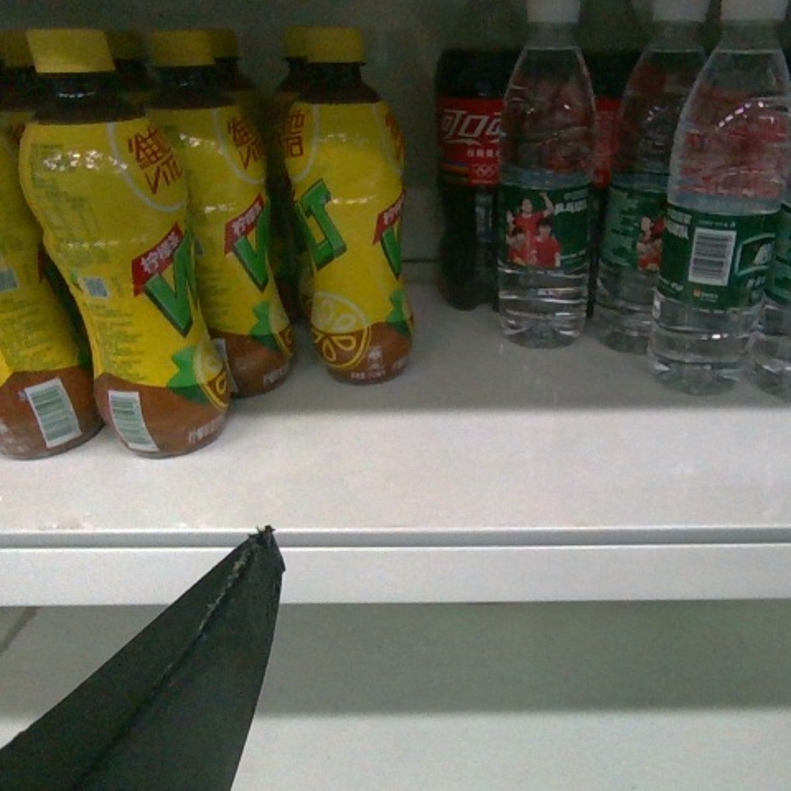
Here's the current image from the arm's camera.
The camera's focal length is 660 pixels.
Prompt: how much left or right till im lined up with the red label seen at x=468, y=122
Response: Probably 0.8 in left.

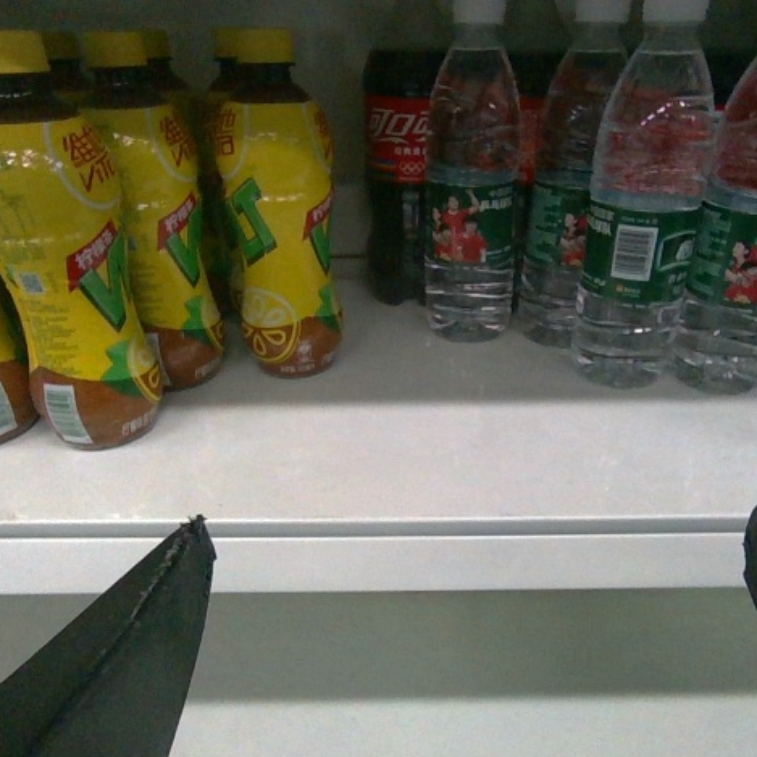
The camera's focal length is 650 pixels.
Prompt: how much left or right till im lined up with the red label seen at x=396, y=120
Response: Probably 0.8 in left.

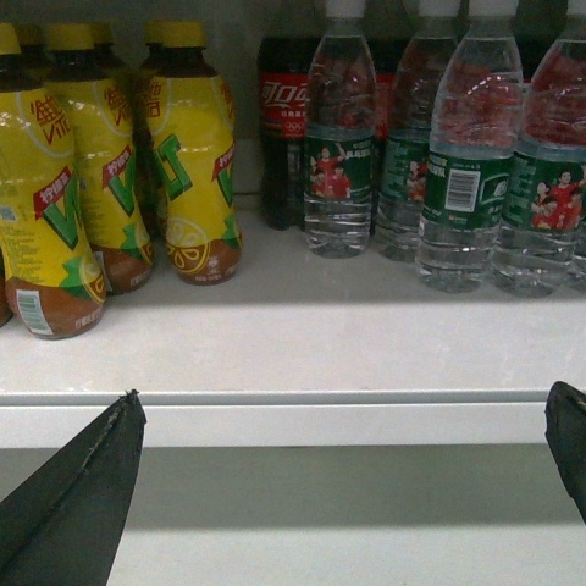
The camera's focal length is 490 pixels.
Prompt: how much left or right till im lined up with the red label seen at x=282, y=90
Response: Probably 0.8 in left.

